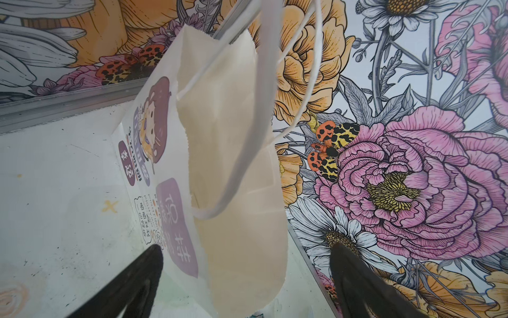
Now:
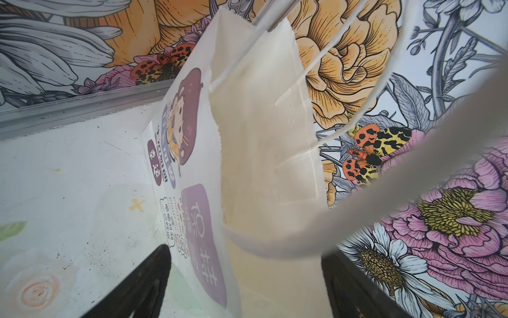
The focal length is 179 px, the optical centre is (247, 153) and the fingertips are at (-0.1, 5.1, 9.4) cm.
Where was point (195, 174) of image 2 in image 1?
[167, 170]
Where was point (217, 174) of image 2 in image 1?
[185, 168]
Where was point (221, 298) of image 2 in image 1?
[193, 271]
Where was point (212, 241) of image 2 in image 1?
[184, 224]
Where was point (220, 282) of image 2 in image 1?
[192, 257]
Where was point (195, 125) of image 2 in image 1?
[166, 128]
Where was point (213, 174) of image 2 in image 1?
[183, 168]
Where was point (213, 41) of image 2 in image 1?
[179, 55]
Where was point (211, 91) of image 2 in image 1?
[178, 99]
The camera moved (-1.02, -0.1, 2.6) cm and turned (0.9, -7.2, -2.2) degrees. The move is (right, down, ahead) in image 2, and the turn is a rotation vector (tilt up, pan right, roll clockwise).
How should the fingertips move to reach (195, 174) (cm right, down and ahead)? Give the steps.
In image 1: (167, 170)
Lens distortion: small
Without the rotation = (167, 170) rotated by (-0.9, 7.2, 2.2) degrees = (192, 169)
Shift in y = 169 - 174 = -5 px, too small to triangulate
Estimated depth: about 12.3 cm
Right of the camera = (x - centre x) * depth / focal length = (195 - 247) * 12.3 / 179 = -3.6 cm
Down from the camera = (y - centre y) * depth / focal length = (174 - 153) * 12.3 / 179 = 1.4 cm
From the fingertips = (right, down, depth) - fingertips = (-3.6, 1.4, 12.3) - (-0.1, 5.1, 9.4) = (-3.5, -3.7, 2.9) cm
If I closed now, would that point be between the fingertips? no
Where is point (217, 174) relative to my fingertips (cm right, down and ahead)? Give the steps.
In image 1: (185, 168)
Lens distortion: small
Without the rotation = (185, 168) rotated by (-0.9, 7.2, 2.2) degrees = (209, 168)
Shift in x = 209 - 217 = -8 px, too small to triangulate
Estimated depth: about 10.1 cm
Right of the camera = (x - centre x) * depth / focal length = (217 - 247) * 10.1 / 179 = -1.7 cm
Down from the camera = (y - centre y) * depth / focal length = (174 - 153) * 10.1 / 179 = 1.2 cm
From the fingertips = (right, down, depth) - fingertips = (-1.7, 1.2, 10.1) - (-0.1, 5.1, 9.4) = (-1.6, -3.9, 0.7) cm
If I closed now, would that point be between the fingertips? no
